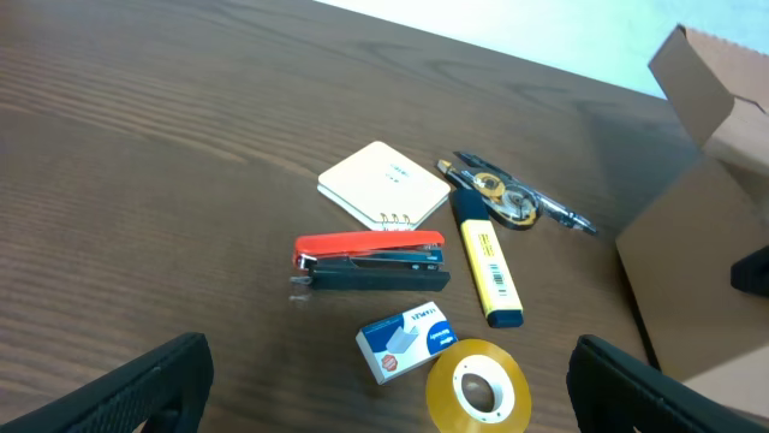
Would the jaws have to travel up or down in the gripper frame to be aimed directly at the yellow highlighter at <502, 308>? down
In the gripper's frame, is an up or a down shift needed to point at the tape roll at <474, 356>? down
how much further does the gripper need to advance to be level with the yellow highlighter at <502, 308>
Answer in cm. approx. 13.0 cm
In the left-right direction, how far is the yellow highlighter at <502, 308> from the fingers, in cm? right 7.5 cm
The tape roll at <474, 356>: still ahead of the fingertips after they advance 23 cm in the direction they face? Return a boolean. false
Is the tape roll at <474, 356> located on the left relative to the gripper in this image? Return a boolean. false
